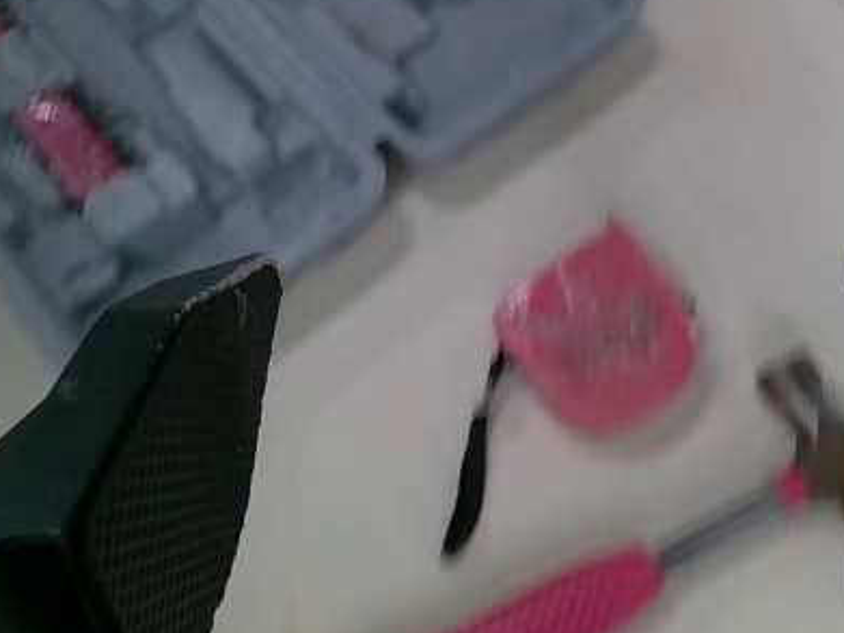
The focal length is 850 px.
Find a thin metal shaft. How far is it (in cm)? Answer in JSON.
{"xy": [743, 517], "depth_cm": 25.5}
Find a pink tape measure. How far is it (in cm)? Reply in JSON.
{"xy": [601, 333], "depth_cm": 27.4}
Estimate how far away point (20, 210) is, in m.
0.27
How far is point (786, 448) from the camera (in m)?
0.27
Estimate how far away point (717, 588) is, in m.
0.25
